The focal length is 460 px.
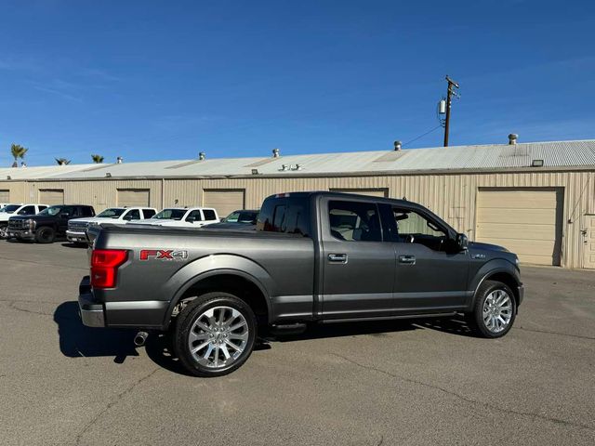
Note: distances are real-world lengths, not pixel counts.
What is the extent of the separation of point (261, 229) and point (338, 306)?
177 centimetres

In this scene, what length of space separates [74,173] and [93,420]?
1285 inches

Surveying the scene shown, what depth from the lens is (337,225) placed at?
17.4 ft

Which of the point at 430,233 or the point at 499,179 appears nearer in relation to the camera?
the point at 430,233

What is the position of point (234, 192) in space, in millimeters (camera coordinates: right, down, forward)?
(-3168, -1525, 23391)

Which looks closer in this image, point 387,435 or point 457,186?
point 387,435

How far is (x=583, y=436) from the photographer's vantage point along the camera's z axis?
350 cm

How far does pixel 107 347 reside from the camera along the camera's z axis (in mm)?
5363

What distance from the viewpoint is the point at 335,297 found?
5.08 m

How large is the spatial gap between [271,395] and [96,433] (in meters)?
1.46

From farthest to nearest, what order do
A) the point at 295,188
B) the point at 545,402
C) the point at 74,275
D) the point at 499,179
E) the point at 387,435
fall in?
the point at 295,188 → the point at 499,179 → the point at 74,275 → the point at 545,402 → the point at 387,435

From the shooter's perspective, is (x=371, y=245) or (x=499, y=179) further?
(x=499, y=179)

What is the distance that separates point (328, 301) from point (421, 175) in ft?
48.5

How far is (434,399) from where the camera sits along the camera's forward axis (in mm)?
4148

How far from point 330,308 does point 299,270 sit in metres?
0.59

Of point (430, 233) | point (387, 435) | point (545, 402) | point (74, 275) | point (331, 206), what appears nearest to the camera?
point (387, 435)

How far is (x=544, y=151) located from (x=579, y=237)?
5.76m

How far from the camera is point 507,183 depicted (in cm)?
1722

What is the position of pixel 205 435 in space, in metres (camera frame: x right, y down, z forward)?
(-0.67, 1.56, 3.40)

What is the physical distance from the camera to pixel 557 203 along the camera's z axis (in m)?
16.6

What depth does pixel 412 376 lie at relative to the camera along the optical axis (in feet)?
15.4

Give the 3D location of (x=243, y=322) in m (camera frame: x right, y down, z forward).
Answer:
(-0.55, 1.01, 4.66)

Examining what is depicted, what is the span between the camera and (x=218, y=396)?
410 cm
